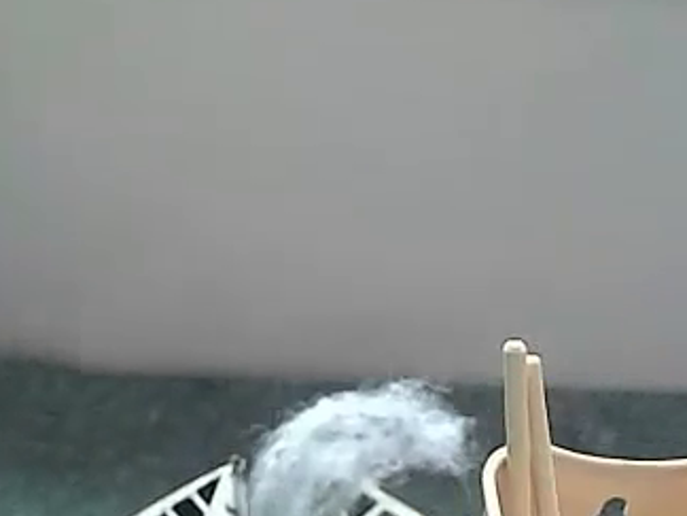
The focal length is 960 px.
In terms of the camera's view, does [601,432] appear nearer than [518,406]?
No

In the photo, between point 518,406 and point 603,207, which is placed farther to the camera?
point 603,207

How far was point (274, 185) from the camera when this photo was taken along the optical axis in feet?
1.508

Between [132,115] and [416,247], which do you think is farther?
[416,247]

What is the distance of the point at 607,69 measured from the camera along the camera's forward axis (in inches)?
17.15

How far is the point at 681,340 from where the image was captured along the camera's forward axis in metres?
0.517

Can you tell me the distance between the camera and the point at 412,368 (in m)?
0.520

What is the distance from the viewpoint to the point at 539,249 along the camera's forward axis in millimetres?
485

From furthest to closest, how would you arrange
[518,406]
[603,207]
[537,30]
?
[603,207] → [537,30] → [518,406]

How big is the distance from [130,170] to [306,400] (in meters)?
0.151

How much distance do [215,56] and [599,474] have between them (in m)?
0.254

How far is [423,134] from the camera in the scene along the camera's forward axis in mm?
449

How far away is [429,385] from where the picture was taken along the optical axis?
52.5cm

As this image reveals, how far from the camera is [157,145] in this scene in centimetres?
44.6

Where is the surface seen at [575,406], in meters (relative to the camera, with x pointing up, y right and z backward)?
(-0.079, 0.124, -0.515)

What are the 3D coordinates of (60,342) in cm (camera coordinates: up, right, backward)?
(-4.5, -15.2, -50.3)

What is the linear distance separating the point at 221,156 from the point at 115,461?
0.511ft

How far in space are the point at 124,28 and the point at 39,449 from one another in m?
0.203

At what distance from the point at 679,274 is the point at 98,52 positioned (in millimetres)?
302

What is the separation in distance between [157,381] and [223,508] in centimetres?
39.3

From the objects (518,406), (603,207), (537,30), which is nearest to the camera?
(518,406)

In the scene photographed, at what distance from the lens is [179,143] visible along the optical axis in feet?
1.461

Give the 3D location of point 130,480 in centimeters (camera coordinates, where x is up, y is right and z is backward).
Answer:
(-10.6, -10.1, -44.4)
